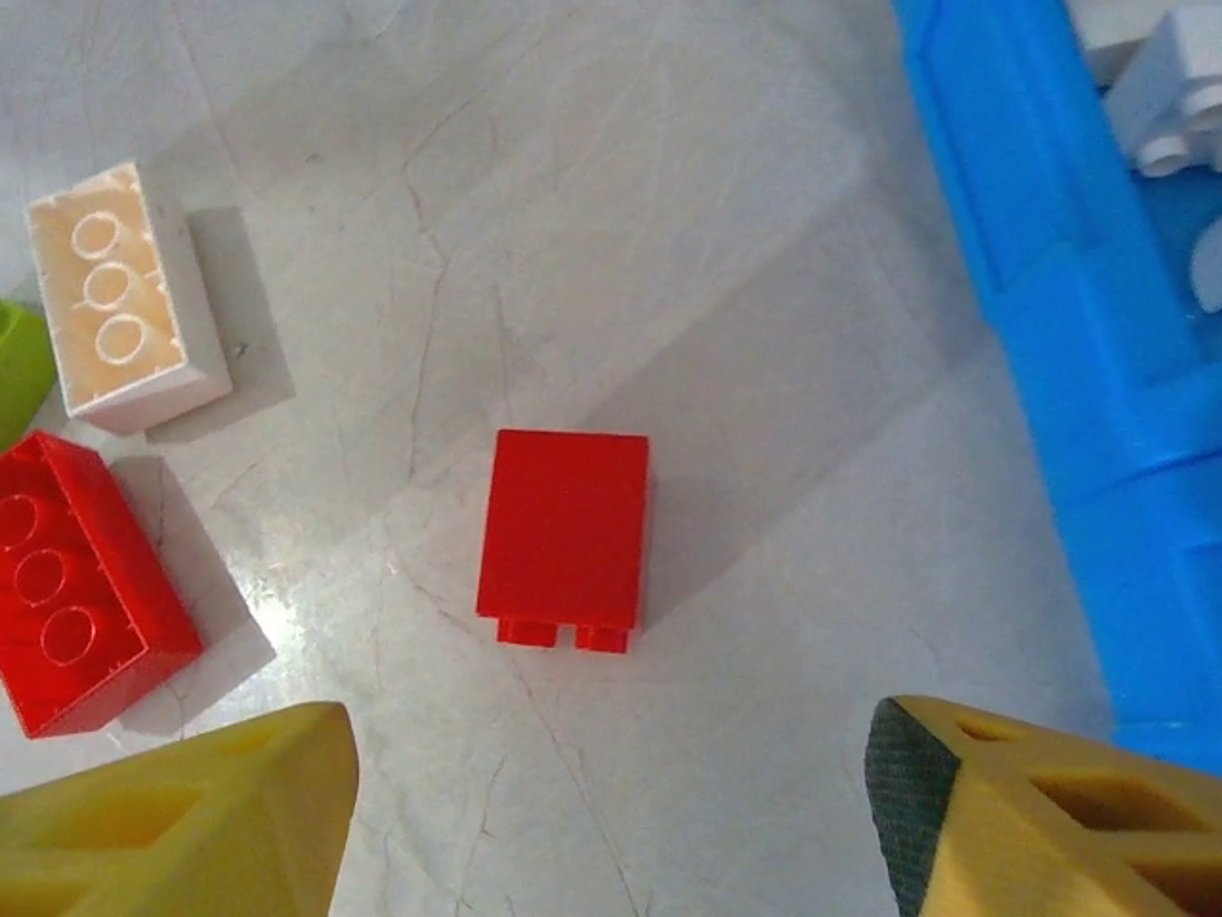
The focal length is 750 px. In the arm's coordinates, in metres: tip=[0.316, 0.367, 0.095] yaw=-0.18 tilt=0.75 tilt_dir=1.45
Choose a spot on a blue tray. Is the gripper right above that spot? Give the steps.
Blue tray: at (1041, 325)
Going straight down, the gripper lands at: (632, 718)
Error right in the image ~ 0.079 m
Error up in the image ~ 0.071 m
Image right, in the arm's axes = (cos(yaw), sin(yaw)) = (cos(-0.18), sin(-0.18)) = (0.984, -0.179)
Image up, in the arm's axes = (-sin(yaw), cos(yaw)) = (0.179, 0.984)
Move = error right * image right + error up * image up = 0.079 * (0.984, -0.179) + 0.071 * (0.179, 0.984) = (0.090, 0.056) m
Goal = tip + move = (0.316, 0.367) + (0.090, 0.056) = (0.406, 0.423) m
Distance to move = sqrt(0.090**2 + 0.056**2) = 0.106 m
Lined up (within 0.02 m)? 0.106 >= 0.02, so no
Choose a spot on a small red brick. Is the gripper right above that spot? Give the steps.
Small red brick: at (564, 532)
Going straight down, the gripper lands at: (632, 718)
Error right in the image ~ -0.012 m
Error up in the image ~ 0.036 m
Image right, in the arm's axes = (cos(yaw), sin(yaw)) = (cos(-0.18), sin(-0.18)) = (0.984, -0.179)
Image up, in the arm's axes = (-sin(yaw), cos(yaw)) = (0.179, 0.984)
Move = error right * image right + error up * image up = -0.012 * (0.984, -0.179) + 0.036 * (0.179, 0.984) = (-0.005, 0.038) m
Goal = tip + move = (0.316, 0.367) + (-0.005, 0.038) = (0.311, 0.405) m
Distance to move = sqrt((-0.005)**2 + 0.038**2) = 0.038 m
Lined up (within 0.02 m)? 0.038 >= 0.02, so no
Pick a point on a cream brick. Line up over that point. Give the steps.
Cream brick: at (119, 297)
Going straight down, the gripper lands at: (632, 718)
Error right in the image ~ -0.127 m
Error up in the image ~ 0.102 m
Image right, in the arm's axes = (cos(yaw), sin(yaw)) = (cos(-0.18), sin(-0.18)) = (0.984, -0.179)
Image up, in the arm's axes = (-sin(yaw), cos(yaw)) = (0.179, 0.984)
Move = error right * image right + error up * image up = -0.127 * (0.984, -0.179) + 0.102 * (0.179, 0.984) = (-0.107, 0.123) m
Goal = tip + move = (0.316, 0.367) + (-0.107, 0.123) = (0.209, 0.490) m
Distance to move = sqrt((-0.107)**2 + 0.123**2) = 0.163 m
Lined up before moving (within 0.02 m)? 0.163 >= 0.02, so no
